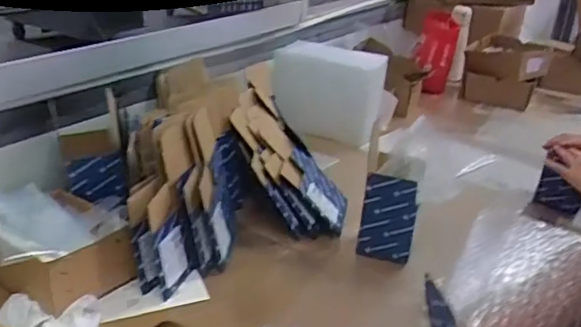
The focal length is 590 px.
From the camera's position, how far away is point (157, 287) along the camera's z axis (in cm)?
88.9

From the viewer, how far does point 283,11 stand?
1.483 m

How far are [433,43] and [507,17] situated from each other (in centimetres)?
36.8

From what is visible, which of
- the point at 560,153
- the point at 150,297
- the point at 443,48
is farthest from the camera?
the point at 443,48

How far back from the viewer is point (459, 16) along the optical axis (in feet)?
6.814

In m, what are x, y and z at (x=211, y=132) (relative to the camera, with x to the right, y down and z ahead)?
(-0.137, -0.054, 1.024)

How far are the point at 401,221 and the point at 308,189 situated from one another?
193mm

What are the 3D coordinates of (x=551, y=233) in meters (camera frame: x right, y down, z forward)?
(0.274, 0.073, 0.623)

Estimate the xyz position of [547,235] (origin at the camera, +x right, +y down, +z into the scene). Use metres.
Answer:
(0.269, 0.076, 0.620)

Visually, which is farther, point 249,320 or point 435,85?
point 435,85

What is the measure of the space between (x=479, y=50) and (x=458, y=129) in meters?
0.358

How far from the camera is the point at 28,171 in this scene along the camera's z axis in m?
0.954

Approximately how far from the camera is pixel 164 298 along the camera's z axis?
0.882 m

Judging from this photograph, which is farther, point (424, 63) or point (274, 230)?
point (424, 63)

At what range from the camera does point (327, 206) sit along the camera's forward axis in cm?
109.9

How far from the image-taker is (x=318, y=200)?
1.090 metres

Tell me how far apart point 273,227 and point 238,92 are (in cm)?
27.4

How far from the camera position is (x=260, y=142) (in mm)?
1113

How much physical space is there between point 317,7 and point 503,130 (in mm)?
677

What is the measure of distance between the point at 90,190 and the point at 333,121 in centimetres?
77.1

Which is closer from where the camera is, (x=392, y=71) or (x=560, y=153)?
(x=560, y=153)

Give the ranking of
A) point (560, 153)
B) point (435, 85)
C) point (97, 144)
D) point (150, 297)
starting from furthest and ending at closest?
point (435, 85) > point (560, 153) > point (97, 144) > point (150, 297)

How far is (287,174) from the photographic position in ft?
3.498
